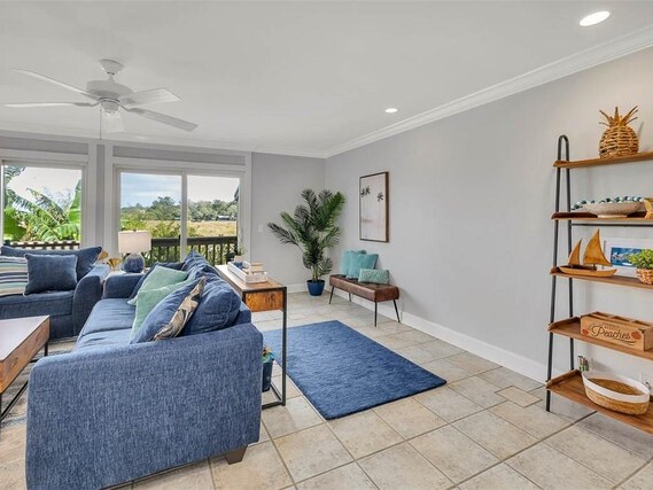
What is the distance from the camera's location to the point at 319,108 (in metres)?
3.71

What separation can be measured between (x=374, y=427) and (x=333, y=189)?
4.34 meters

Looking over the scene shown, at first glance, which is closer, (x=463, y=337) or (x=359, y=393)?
(x=359, y=393)

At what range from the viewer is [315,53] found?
8.11 feet

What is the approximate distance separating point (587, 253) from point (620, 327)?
0.49 m

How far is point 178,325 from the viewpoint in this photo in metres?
1.68

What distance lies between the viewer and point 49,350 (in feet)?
10.5

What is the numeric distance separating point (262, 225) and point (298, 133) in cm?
170

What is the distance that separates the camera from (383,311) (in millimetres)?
4653

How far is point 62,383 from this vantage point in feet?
4.63

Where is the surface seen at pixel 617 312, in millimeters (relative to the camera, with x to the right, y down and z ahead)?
(1988, 462, 2364)

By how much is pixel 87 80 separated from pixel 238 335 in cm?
274

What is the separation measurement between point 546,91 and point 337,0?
1907 millimetres

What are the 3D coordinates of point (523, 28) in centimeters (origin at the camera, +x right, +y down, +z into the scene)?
(123, -135, 214)

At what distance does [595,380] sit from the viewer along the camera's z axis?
2308 mm

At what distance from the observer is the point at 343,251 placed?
18.7 feet

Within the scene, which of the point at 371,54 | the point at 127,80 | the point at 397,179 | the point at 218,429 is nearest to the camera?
the point at 218,429

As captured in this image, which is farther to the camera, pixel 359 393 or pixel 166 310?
pixel 359 393

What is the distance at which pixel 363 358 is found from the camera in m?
3.17

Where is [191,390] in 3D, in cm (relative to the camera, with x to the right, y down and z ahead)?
(-65, 70, 163)

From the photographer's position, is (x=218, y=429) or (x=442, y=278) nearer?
(x=218, y=429)

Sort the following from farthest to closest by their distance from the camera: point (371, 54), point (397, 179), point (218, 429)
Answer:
point (397, 179)
point (371, 54)
point (218, 429)

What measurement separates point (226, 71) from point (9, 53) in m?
1.53
